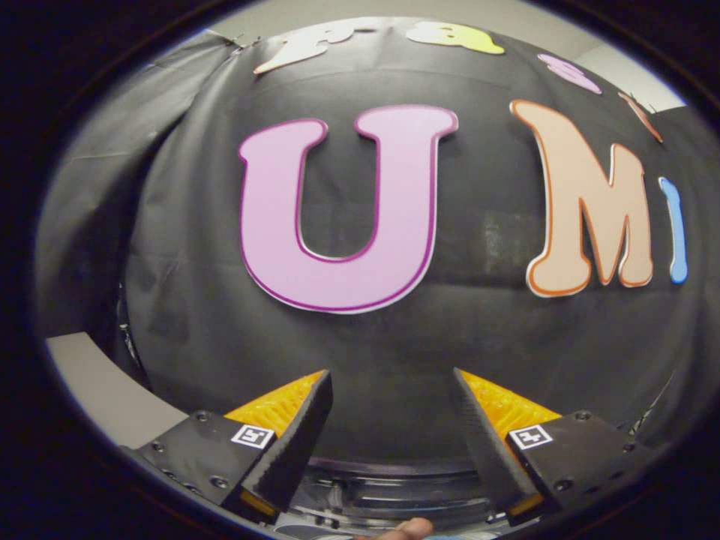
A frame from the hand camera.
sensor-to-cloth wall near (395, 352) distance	30.2 cm
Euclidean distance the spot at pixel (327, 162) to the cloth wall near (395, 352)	30.1 cm
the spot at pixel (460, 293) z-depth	27.4 cm
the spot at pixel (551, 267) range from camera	23.7 cm
